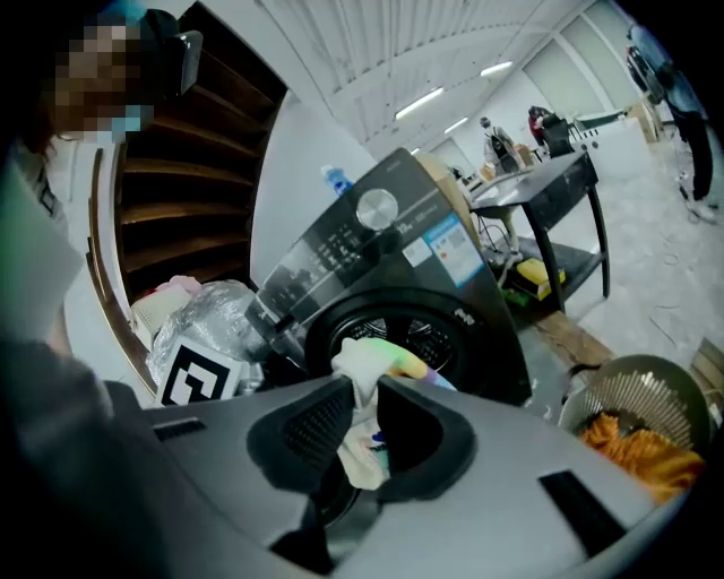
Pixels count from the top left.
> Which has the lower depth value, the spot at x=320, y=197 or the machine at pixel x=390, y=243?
The machine at pixel x=390, y=243 sits closer.
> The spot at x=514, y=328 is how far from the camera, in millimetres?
Around 303 mm.
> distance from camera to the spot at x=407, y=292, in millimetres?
Close to 304 mm.
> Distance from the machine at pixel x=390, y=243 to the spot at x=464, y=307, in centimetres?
Roughly 18.3 cm.
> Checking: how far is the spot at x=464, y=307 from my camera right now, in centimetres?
Approximately 29.6 cm.
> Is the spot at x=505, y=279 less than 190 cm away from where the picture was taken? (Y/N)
Y.
